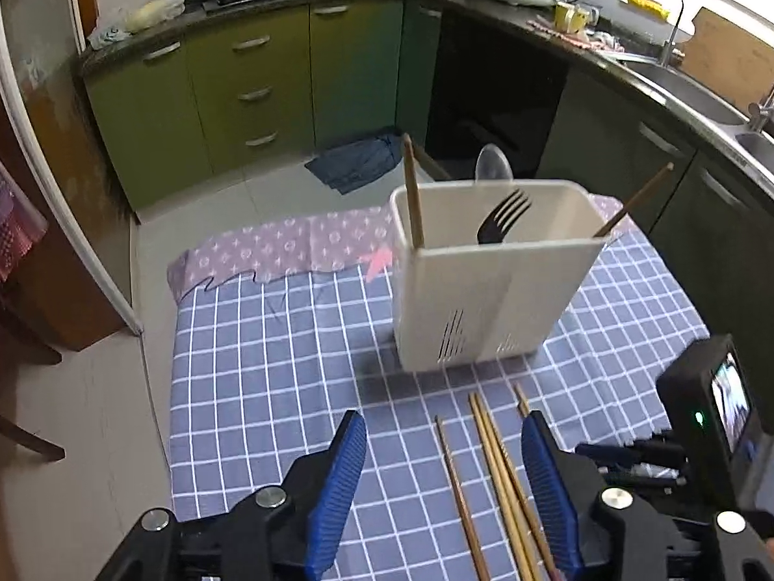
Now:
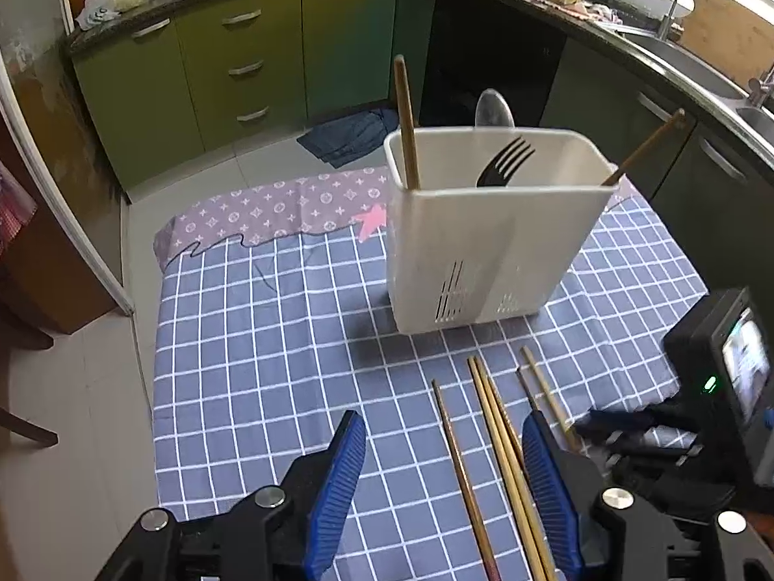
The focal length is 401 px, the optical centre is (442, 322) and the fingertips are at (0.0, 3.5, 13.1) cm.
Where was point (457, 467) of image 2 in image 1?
[457, 497]
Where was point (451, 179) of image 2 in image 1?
[453, 230]
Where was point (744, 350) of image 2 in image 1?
[728, 390]
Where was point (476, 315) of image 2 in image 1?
[477, 355]
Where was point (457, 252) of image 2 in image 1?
[457, 302]
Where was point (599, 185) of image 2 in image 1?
[591, 237]
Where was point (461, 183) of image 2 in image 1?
[461, 239]
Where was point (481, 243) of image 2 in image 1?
[480, 293]
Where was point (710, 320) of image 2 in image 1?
[700, 360]
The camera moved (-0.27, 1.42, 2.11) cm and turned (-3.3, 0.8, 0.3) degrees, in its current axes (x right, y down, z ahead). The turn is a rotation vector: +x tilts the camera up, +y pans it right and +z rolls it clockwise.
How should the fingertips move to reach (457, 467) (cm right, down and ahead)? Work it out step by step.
In image 1: (457, 497)
Lens distortion: small
Corrected for the turn = (457, 497) rotated by (3.3, -0.8, -0.3) degrees = (452, 470)
Disparity in x = 452 - 457 = -5 px, too small to triangulate
Estimated depth ~ 28.4 cm
Right of the camera ~ 1.1 cm
Down from the camera ~ 10.7 cm
From the fingertips = (right, down, depth) - fingertips = (1.1, 10.7, 28.4) - (0.0, 3.5, 13.1) = (1.1, 7.2, 15.3) cm
Between the fingers? no
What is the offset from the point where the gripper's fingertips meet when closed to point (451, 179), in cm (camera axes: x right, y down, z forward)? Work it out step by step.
In image 1: (453, 230)
Lens distortion: too large to triangulate
Estimated depth ~ 25.9 cm
Right of the camera ~ 0.6 cm
Down from the camera ~ -9.7 cm
From the fingertips = (right, down, depth) - fingertips = (0.6, -9.7, 25.9) - (0.0, 3.5, 13.1) = (0.6, -13.2, 12.8) cm
Between the fingers? no
